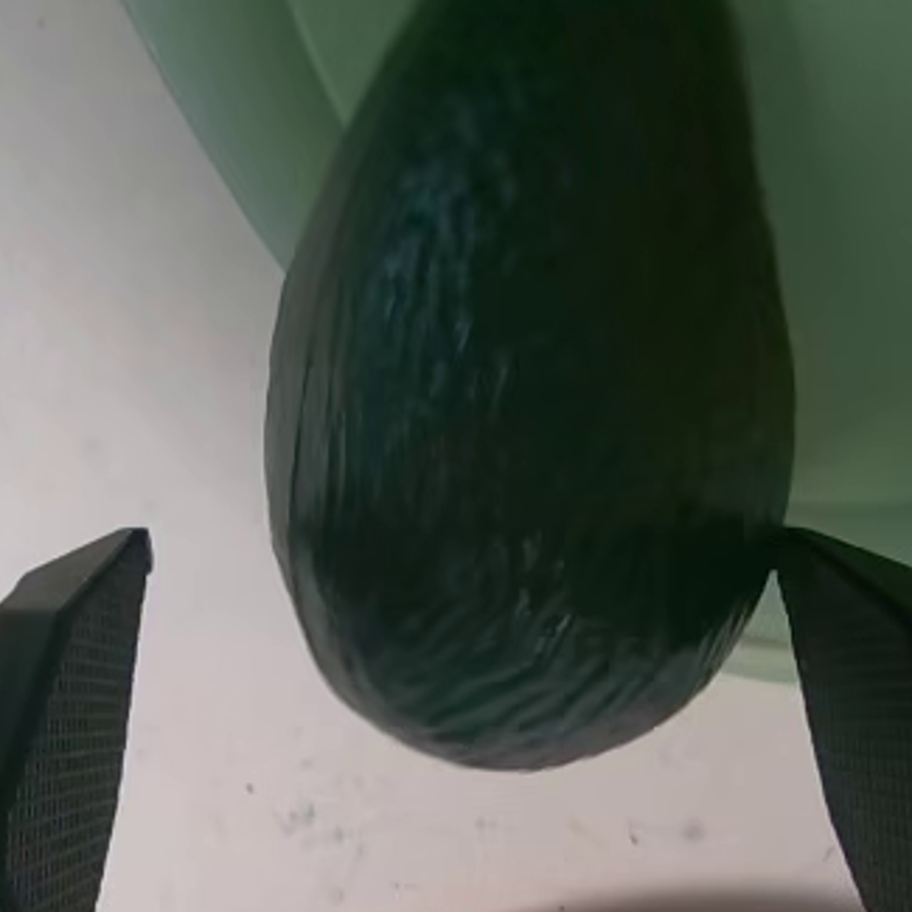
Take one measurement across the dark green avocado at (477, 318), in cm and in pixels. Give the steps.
Real span ≈ 5.1 cm
Opposite edges: (279, 318), (781, 318)
Apparent span = 781 - 279 = 502 px
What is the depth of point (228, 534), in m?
0.170
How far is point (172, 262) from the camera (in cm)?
15.0
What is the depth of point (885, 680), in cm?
10.1
